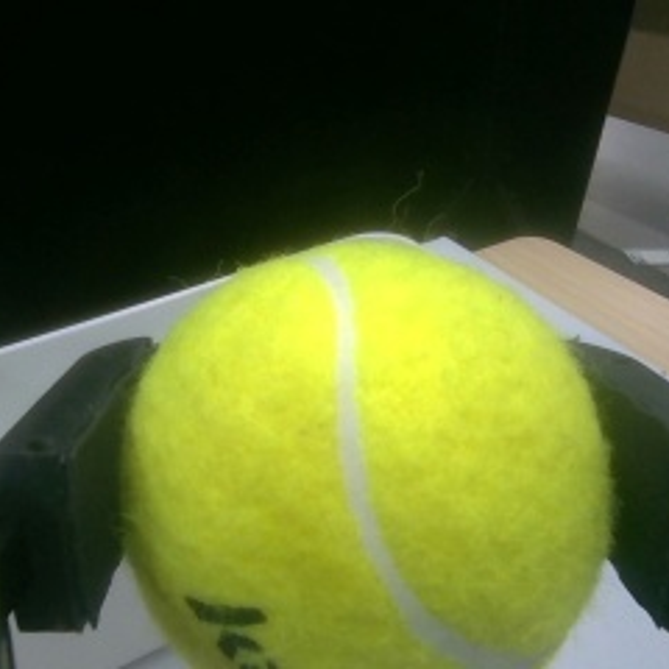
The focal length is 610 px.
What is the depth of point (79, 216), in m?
0.93
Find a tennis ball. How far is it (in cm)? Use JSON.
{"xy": [366, 480], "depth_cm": 6.1}
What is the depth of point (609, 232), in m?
1.87
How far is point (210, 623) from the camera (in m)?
0.07
